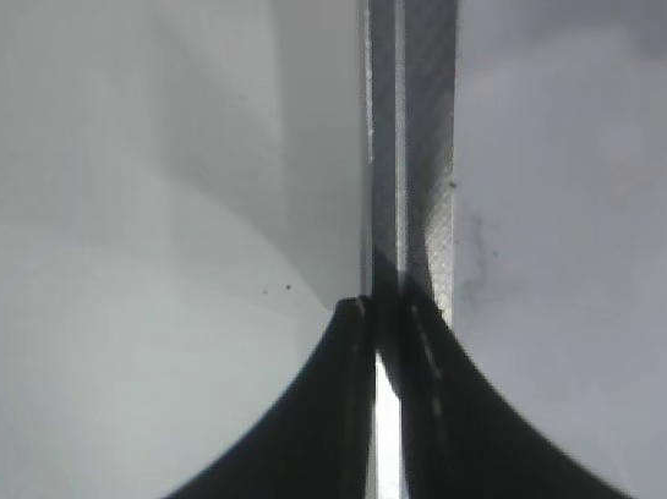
What is the fingertip distance to the frame strip seen at (x=413, y=96)? Round it. Use a full sentence.

Right now, the frame strip seen at (x=413, y=96) is 5 centimeters from the gripper tips.

